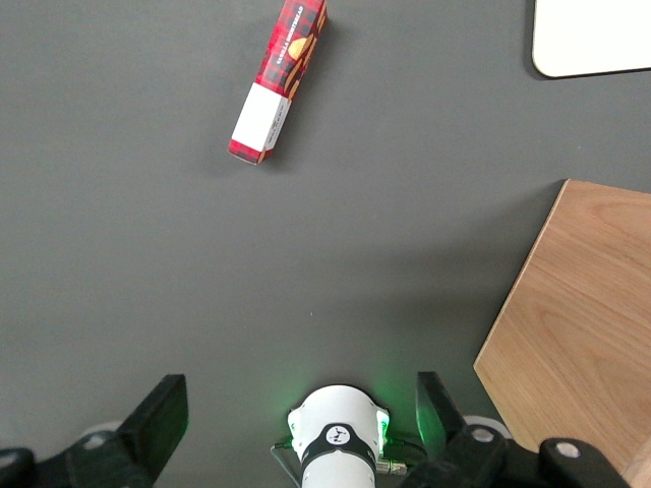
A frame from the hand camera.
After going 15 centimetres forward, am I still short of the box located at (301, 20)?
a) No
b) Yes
b) Yes
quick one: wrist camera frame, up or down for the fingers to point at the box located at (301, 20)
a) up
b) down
a) up
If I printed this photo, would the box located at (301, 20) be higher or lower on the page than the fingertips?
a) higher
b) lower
a) higher
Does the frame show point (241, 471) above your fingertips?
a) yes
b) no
b) no
